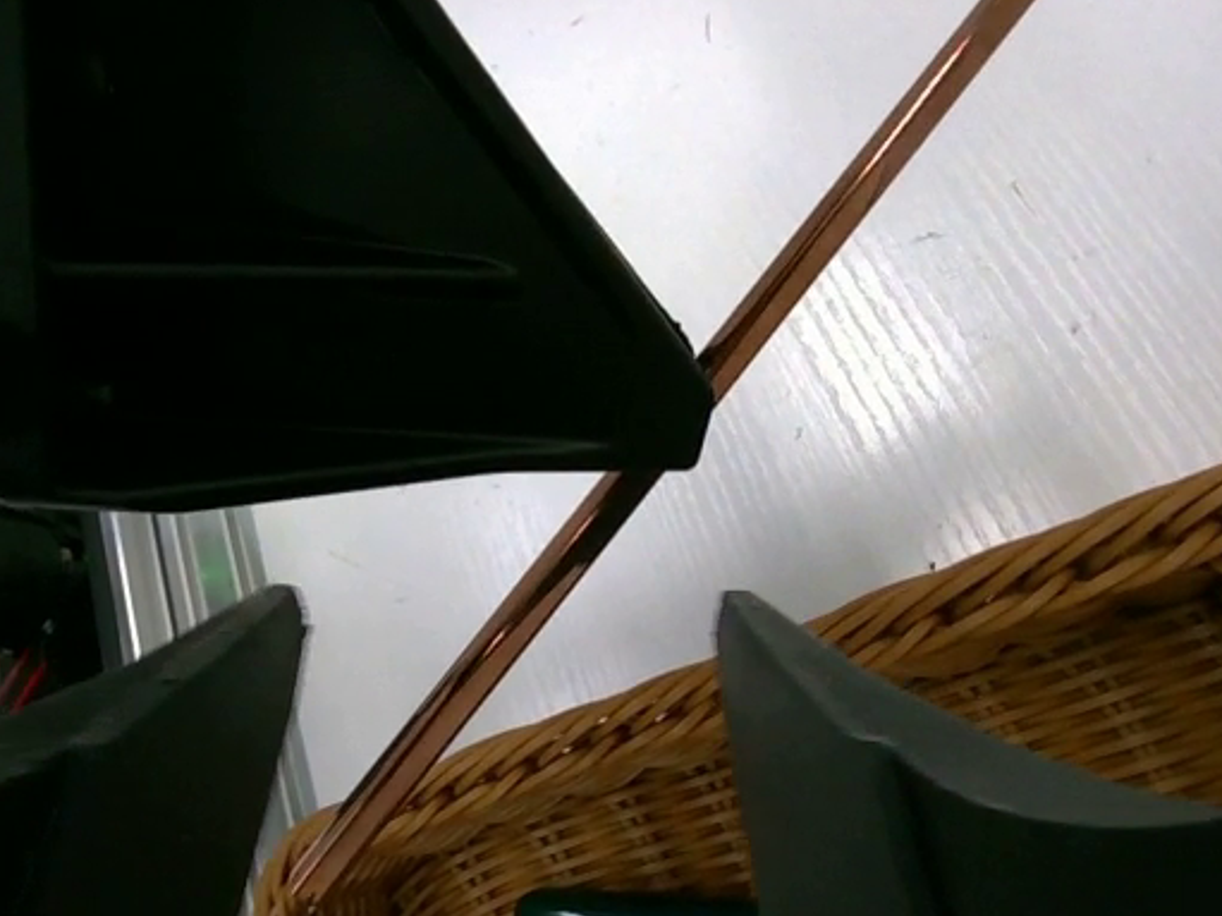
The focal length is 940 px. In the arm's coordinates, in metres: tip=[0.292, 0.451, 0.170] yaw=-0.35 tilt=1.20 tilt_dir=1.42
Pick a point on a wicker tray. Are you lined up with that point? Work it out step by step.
Wicker tray: at (1108, 639)
Spot straight below the gripper: (505, 608)
Offset right in the image ≈ 0.090 m
Offset up in the image ≈ 0.004 m
Image right, in the arm's axes = (cos(yaw), sin(yaw)) = (cos(-0.35), sin(-0.35)) = (0.939, -0.343)
Image up, in the arm's axes = (-sin(yaw), cos(yaw)) = (0.343, 0.939)
Move = offset right · image right + offset up · image up = 0.090 · (0.939, -0.343) + 0.004 · (0.343, 0.939) = (0.086, -0.027) m
New position = tip + move = (0.292, 0.451) + (0.086, -0.027) = (0.378, 0.424) m
Length of the move = √(0.086² + (-0.027)²) = 0.090 m
Lined up (within 0.02 m)? 0.090 ≥ 0.02, so no
